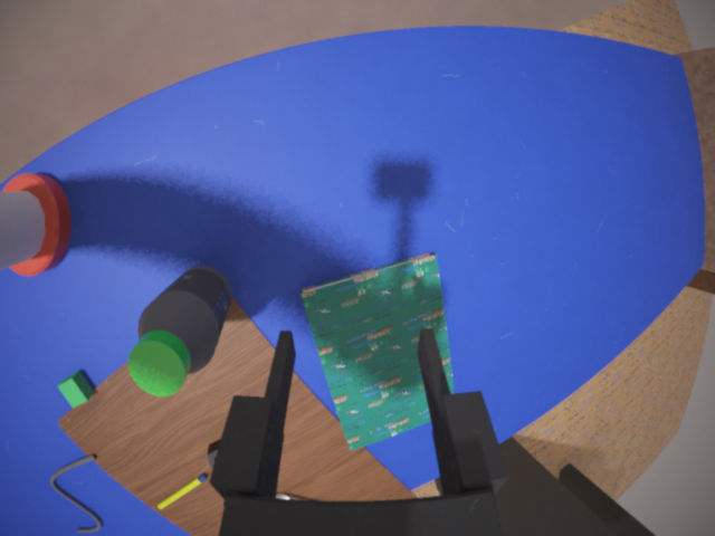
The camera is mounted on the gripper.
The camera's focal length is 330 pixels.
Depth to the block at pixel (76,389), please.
Looks like 220 mm.
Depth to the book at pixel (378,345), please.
Looks like 290 mm.
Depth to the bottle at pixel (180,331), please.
Looks like 151 mm.
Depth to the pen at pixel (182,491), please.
Looks like 278 mm.
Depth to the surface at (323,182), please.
Looks like 266 mm.
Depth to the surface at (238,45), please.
Looks like 477 mm.
